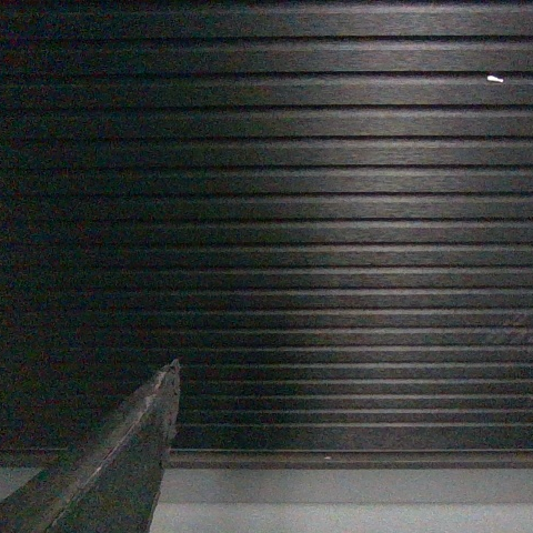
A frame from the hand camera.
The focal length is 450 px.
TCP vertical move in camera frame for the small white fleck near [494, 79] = up
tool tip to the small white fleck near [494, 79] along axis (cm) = 27.1
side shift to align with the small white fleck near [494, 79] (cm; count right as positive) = 11.4
